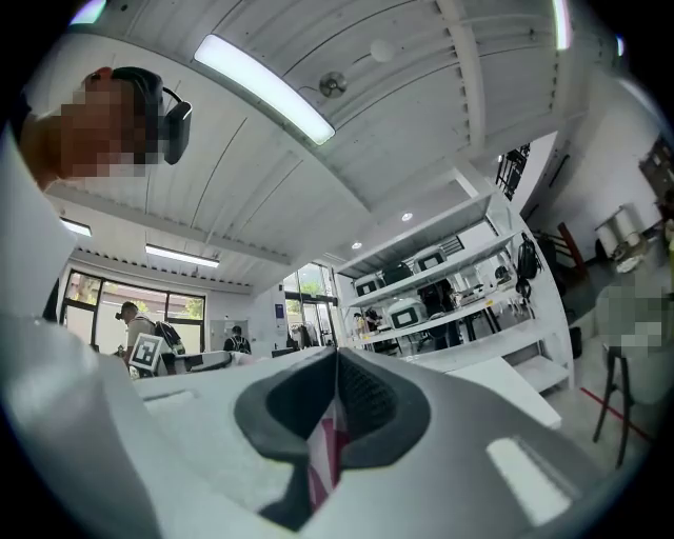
Query: which one closer to camera, the spot at (x=216, y=154) or the spot at (x=269, y=279)?
Result: spot at (x=216, y=154)
Query: From where the camera is, is the spot at (x=246, y=177) the more distant one compared to the spot at (x=411, y=220)?
Result: No
Query: Range to the spot at (x=380, y=140) (m)? Round it. Leave out the unit.
Result: 1.5
Query: i need the depth for the spot at (x=199, y=336)
(Unit: m) Round it. Leave out the unit.
Result: 3.2
Query: Measure the straight-line distance from the spot at (x=291, y=174) to the spot at (x=411, y=220). (Unit: m) Round it. Leave out the unit.
Result: 6.3
Query: What depth would a depth sensor at the camera report for the spot at (x=291, y=174) (m)? Round it. Leave out the unit.
Result: 1.8
Query: Not the pixel distance, the real one: how far is the spot at (x=199, y=336) from the spot at (x=380, y=140) (m)? Round it. Leave out the unit.
Result: 5.4
Query: Report the point-to-point distance between the spot at (x=269, y=279) and the spot at (x=216, y=154). (Unit: m) Round it. Leave out the unit.
Result: 3.1
